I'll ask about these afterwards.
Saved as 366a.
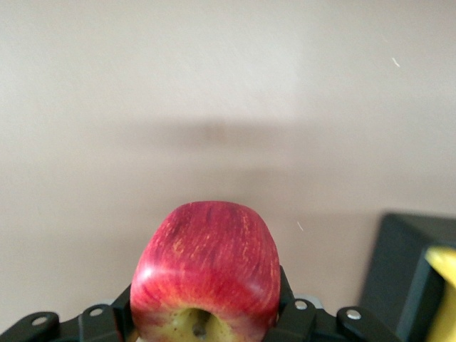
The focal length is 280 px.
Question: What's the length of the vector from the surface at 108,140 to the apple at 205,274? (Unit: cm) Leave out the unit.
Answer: 27.6

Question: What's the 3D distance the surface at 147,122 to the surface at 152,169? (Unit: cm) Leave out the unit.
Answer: 5.6

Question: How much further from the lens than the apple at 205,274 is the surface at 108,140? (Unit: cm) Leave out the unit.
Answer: 22.8

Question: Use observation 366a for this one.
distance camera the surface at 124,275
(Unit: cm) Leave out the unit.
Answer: 37.8

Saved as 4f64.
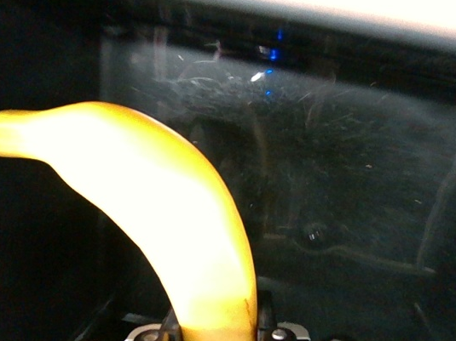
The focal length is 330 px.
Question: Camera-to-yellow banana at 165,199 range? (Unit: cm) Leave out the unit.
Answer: 9.7

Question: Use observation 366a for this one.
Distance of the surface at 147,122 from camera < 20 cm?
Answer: no

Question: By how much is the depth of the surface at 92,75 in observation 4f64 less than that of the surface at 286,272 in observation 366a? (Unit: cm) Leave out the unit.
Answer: 18.5

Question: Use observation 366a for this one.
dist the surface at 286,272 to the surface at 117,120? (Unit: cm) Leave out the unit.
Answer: 29.0

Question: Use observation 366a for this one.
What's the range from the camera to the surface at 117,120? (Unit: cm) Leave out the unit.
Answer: 31.9

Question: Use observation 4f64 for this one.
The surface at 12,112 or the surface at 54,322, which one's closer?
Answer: surface at 12,112

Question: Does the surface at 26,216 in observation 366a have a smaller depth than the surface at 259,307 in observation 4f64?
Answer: no

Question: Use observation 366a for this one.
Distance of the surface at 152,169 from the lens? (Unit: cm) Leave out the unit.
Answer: 33.5

